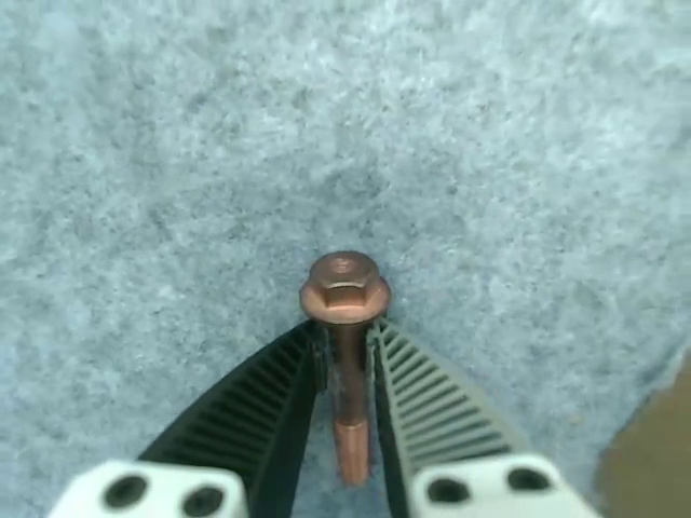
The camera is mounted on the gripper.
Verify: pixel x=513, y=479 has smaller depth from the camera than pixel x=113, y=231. Yep.
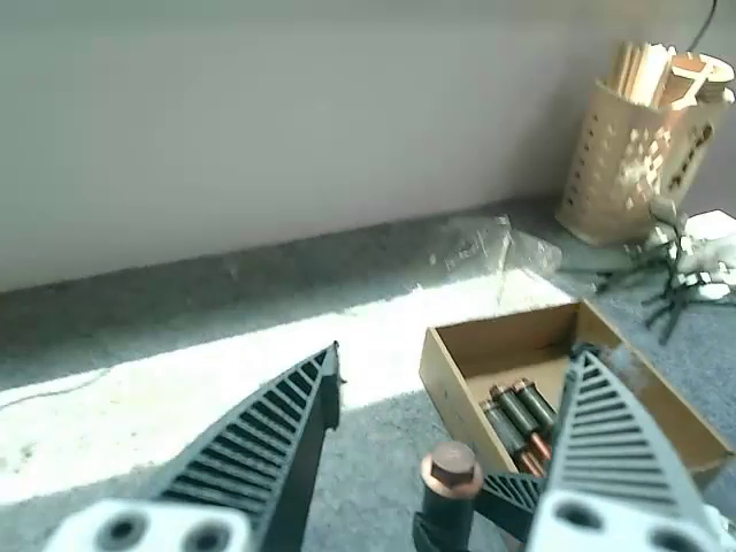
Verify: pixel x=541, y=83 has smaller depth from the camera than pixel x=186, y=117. Nope.
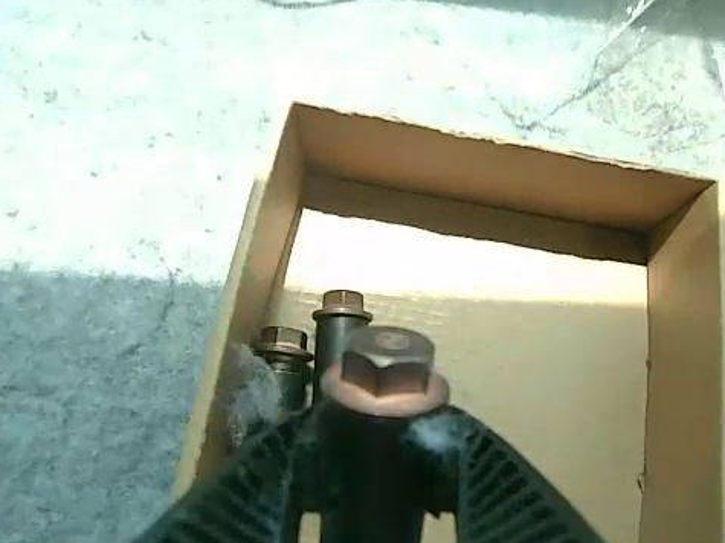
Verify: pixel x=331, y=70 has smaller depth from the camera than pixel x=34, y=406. Nope.
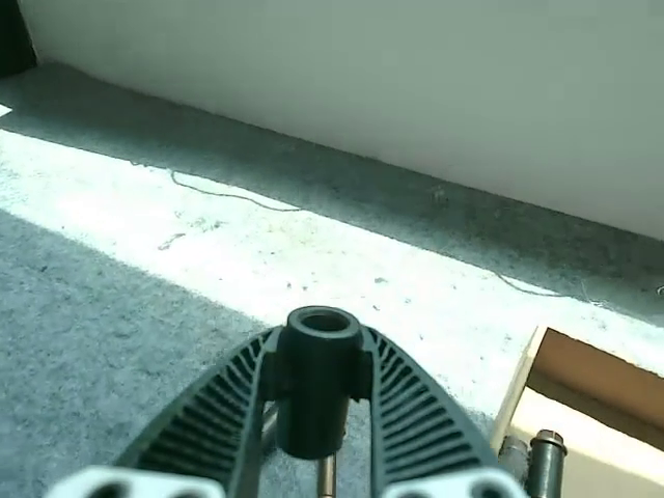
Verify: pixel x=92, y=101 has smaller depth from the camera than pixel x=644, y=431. Nope.
